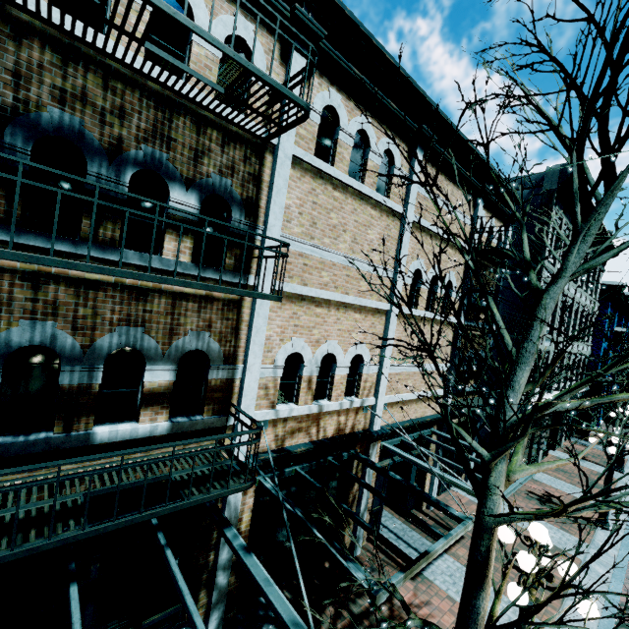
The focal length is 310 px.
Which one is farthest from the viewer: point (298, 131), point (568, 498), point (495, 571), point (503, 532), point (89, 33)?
point (568, 498)

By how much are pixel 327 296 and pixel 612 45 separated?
5037 mm

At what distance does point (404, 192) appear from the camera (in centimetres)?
819

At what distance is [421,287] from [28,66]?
873 centimetres

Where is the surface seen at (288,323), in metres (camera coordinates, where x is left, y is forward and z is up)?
(0.52, 6.25, -0.19)

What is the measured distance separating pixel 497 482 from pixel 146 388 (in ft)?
15.8

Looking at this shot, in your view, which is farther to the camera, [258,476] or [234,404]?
[258,476]

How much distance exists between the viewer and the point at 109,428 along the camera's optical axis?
4438mm

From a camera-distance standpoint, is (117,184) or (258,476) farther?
(258,476)

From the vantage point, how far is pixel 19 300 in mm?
3674

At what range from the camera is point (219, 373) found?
539cm

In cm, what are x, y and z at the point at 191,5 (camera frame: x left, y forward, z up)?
(175, 447, 439)

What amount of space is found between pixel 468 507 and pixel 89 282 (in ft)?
44.5

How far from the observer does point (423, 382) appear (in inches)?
391

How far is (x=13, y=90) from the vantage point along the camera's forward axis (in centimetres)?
345

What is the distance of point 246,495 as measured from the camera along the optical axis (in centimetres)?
606

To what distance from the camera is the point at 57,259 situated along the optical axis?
278 cm

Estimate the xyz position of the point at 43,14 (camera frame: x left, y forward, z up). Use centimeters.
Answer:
(299, 348, 332)

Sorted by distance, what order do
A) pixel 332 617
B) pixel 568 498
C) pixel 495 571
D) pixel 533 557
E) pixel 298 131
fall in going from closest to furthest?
pixel 533 557 → pixel 298 131 → pixel 332 617 → pixel 495 571 → pixel 568 498

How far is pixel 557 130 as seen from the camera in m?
3.55

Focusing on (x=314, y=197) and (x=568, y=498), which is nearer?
(x=314, y=197)

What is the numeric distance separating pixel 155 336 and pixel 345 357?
419 cm

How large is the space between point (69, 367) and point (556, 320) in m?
19.0
